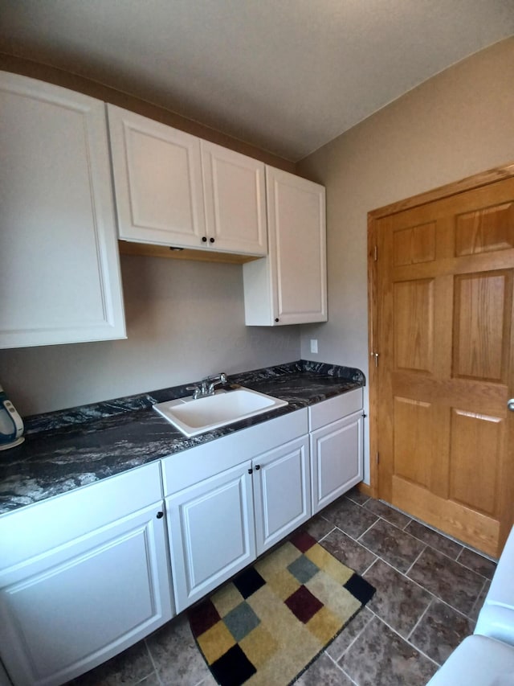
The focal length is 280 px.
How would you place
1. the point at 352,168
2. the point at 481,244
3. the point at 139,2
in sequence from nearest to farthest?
the point at 139,2 → the point at 481,244 → the point at 352,168

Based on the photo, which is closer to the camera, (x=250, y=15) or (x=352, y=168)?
(x=250, y=15)

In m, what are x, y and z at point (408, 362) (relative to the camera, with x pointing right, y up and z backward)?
(0.94, -0.12, -1.71)

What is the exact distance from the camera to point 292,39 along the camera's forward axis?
1.19m

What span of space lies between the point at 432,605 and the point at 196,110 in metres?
2.83

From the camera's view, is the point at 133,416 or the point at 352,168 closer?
the point at 133,416

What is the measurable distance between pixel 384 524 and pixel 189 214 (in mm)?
2175

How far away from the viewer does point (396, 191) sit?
1659 millimetres

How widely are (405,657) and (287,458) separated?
86 cm

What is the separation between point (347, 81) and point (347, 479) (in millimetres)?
2358

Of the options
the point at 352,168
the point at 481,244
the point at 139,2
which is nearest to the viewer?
the point at 139,2

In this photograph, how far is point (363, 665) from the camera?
1.08 metres

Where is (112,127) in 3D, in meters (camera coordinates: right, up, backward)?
(-0.62, 0.92, -1.17)

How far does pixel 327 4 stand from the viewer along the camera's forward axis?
106 centimetres

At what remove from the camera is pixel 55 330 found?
3.65 ft

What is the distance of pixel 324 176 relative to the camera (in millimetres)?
2027

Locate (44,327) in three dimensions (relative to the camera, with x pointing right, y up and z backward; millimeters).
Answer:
(-840, 60, -1092)

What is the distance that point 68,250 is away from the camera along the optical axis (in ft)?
3.67

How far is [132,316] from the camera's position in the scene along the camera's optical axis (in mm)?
1570

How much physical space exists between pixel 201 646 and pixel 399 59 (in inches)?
110

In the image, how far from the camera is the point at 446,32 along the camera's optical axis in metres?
1.20

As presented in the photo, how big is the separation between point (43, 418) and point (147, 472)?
67cm

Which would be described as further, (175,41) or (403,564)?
(403,564)
